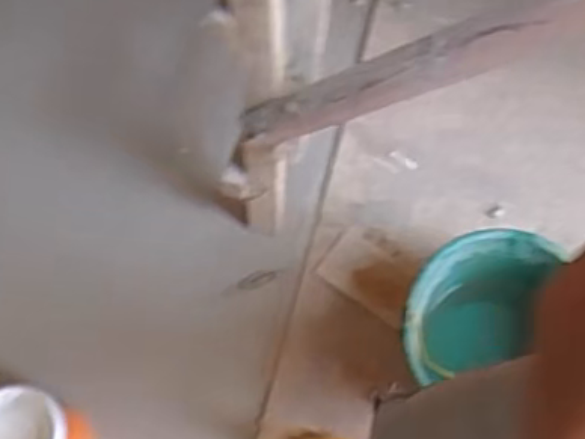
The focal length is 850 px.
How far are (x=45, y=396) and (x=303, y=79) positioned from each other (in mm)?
643

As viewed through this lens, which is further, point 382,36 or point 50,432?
point 382,36

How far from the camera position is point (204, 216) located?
61.30 inches

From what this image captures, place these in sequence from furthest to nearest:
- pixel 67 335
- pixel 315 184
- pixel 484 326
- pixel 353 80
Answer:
pixel 315 184
pixel 67 335
pixel 484 326
pixel 353 80

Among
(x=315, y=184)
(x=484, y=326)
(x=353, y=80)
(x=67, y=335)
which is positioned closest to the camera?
(x=353, y=80)

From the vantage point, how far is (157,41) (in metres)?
1.79

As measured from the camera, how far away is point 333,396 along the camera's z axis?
1.36 m

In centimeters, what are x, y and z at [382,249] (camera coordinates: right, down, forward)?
(16.2, 5.6, 150.5)

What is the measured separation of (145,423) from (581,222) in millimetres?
834

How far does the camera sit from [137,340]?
4.857ft

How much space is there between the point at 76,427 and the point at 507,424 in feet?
2.96

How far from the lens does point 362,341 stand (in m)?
1.45

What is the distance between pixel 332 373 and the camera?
4.585 feet

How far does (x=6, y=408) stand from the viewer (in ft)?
4.40

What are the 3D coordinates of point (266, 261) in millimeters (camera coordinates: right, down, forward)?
(-45, 78, 1534)

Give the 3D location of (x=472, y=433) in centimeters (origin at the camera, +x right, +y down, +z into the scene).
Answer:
(16.4, 19.5, 74.7)

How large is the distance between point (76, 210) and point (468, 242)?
68.1 cm

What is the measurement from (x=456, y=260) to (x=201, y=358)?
1.637ft

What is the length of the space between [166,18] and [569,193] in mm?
872

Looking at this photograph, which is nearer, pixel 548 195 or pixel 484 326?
pixel 484 326

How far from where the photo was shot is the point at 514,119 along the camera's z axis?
5.122 feet

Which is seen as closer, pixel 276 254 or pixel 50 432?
pixel 50 432

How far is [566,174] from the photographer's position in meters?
1.52
